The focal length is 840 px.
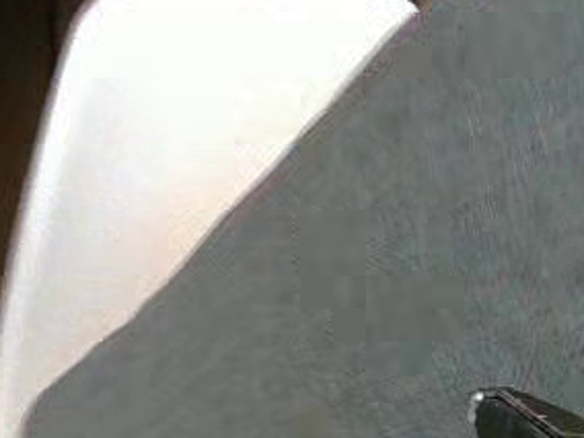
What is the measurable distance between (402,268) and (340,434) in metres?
0.043

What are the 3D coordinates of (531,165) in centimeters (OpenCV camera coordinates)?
(5.0, -1.1, 18.9)

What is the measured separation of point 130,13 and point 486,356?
39.0 centimetres

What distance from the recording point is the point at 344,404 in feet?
0.680

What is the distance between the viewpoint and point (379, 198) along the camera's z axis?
0.216 meters

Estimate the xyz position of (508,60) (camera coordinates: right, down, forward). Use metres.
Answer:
(0.047, -0.034, 0.198)

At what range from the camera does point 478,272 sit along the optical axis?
0.192 metres

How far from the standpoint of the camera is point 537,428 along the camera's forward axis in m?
0.100

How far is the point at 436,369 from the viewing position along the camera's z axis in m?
0.193

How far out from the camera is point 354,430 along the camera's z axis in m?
0.202

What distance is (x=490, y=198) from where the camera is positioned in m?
0.194

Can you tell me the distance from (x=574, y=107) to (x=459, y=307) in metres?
0.048

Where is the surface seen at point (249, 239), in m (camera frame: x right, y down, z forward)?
(-0.013, 0.006, 0.246)

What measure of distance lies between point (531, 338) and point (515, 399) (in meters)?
0.070

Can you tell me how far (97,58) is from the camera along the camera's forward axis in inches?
19.99

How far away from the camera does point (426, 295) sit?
0.657 feet
